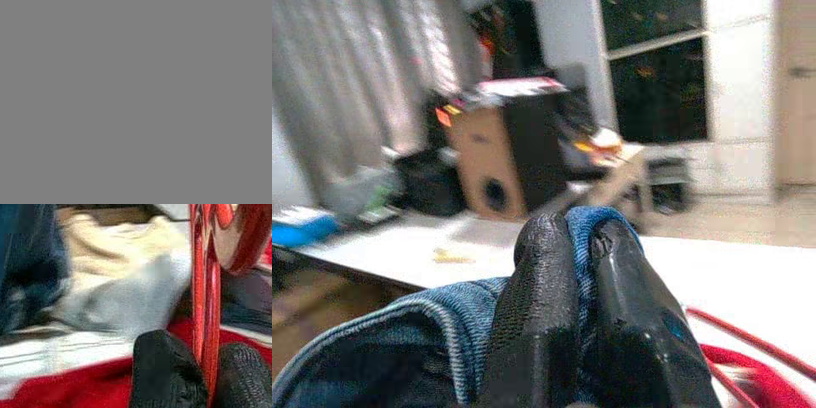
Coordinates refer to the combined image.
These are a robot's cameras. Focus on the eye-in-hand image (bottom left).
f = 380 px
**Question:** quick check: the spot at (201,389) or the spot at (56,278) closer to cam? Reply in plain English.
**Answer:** Of the two, the spot at (201,389) and the spot at (56,278), the one nearest the camera is the spot at (201,389).

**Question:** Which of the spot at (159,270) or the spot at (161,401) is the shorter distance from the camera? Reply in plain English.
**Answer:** Depth-wise, of the spot at (159,270) and the spot at (161,401), the nearer is the spot at (161,401).

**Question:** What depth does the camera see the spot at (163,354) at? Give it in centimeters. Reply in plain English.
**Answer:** Relative to the camera, the spot at (163,354) sits at a depth of 7.4 cm.

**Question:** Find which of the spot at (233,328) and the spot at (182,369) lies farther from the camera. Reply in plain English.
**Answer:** Measured from the camera, the farther of the spot at (233,328) and the spot at (182,369) is the spot at (233,328).

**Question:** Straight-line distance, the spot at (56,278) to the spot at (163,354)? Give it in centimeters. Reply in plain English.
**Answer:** In the real scene, the spot at (56,278) and the spot at (163,354) are separated by 28.0 cm, point to point.

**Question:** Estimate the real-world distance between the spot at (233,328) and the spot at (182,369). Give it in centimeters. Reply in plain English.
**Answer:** The segment joining the spot at (233,328) and the spot at (182,369) has a length of 23.9 cm.

